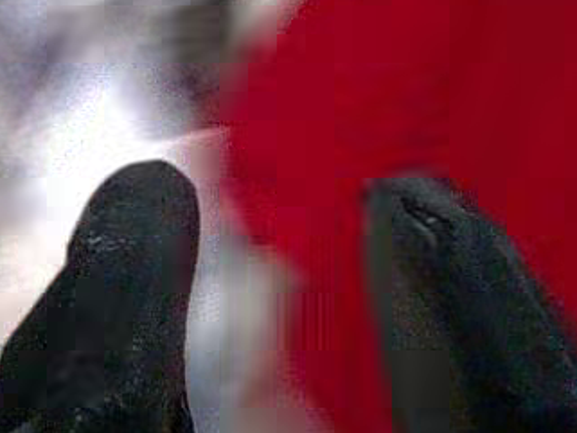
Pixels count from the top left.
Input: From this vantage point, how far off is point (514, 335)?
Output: Around 6.8 cm.
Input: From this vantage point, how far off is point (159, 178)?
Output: Around 9.0 cm.
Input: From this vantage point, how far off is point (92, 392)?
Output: Around 6.1 cm.
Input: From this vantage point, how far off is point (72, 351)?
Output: Around 6.4 cm.
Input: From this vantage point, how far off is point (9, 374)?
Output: Around 6.6 cm.
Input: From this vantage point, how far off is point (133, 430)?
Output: Around 6.2 cm.
